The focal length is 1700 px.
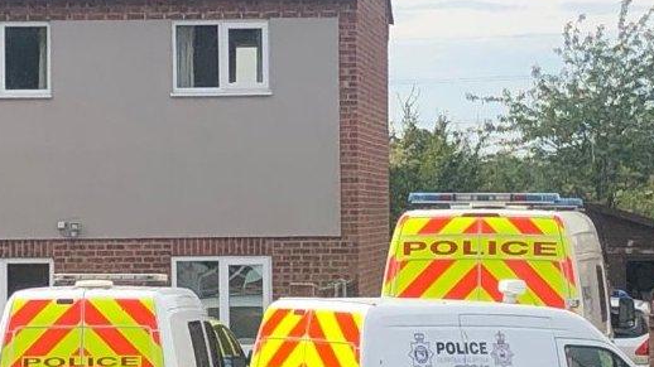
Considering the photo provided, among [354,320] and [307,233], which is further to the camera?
[307,233]

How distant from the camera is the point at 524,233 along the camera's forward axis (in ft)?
50.8

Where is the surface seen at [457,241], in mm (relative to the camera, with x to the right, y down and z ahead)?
(1202, 534, 15571)

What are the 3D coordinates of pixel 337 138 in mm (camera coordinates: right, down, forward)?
(143, -601, 22503)

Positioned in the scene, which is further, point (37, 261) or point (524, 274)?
point (37, 261)

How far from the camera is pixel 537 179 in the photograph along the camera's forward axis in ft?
128

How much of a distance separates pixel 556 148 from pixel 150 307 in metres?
25.6

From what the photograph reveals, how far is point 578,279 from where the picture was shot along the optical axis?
15.6 m

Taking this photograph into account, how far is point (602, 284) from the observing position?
17095 millimetres

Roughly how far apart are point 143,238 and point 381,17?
5.80 metres

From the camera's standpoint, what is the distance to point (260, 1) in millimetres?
22433

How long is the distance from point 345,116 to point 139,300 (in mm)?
8477

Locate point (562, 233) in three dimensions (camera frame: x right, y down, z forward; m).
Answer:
(2.16, 0.46, 15.47)

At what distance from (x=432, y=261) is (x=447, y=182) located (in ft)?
64.4

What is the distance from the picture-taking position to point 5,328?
1456 centimetres

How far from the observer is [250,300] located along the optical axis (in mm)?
22315

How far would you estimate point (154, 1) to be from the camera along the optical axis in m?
22.6

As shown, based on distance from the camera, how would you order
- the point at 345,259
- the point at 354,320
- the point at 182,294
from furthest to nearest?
the point at 345,259
the point at 182,294
the point at 354,320

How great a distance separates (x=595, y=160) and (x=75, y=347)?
25.6 m

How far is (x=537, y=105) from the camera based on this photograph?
39205 millimetres

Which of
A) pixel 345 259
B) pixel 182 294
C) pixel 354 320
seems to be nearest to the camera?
pixel 354 320

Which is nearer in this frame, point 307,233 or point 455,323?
point 455,323

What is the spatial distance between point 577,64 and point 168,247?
1838 centimetres
